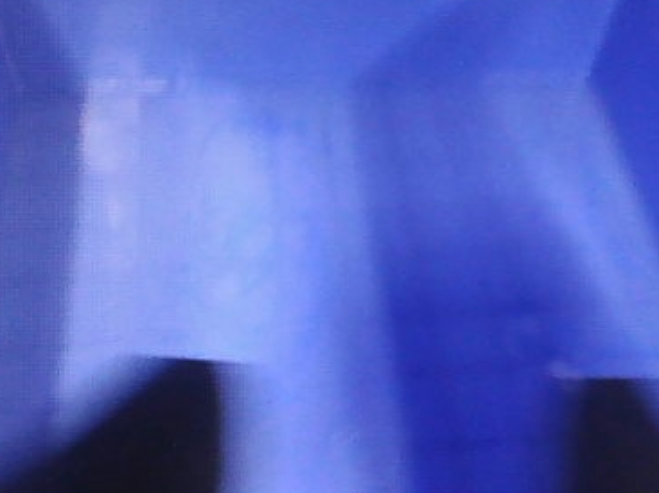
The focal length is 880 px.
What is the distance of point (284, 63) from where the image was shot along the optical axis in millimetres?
444

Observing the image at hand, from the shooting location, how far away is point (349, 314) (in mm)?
389

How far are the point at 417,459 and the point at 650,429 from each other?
0.265 meters

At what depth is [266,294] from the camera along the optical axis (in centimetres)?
39.3

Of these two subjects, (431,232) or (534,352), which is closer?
(534,352)

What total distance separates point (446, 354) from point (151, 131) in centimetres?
18.1

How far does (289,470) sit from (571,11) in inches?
10.26

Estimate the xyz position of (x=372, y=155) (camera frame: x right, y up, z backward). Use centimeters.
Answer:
(2.1, 4.6, -44.2)

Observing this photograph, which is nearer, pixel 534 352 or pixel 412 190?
pixel 534 352

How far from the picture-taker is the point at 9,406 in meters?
0.360

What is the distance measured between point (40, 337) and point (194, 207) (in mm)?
90

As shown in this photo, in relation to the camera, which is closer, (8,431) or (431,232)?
(8,431)

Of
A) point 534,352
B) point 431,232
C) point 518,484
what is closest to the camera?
point 518,484

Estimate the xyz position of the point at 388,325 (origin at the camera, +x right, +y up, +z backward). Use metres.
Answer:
(0.026, -0.035, -0.387)

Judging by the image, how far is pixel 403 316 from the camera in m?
0.391

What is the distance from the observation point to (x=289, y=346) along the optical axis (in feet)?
1.242

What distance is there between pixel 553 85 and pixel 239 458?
25.6cm

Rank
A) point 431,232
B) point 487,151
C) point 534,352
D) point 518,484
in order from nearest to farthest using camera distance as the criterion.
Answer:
1. point 518,484
2. point 534,352
3. point 431,232
4. point 487,151

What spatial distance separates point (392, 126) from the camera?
45.2cm

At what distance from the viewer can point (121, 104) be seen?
448 millimetres

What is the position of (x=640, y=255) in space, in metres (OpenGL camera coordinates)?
(0.147, -0.004, -0.412)

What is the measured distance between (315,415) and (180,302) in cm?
7.8

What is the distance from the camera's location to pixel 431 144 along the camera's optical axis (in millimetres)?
448
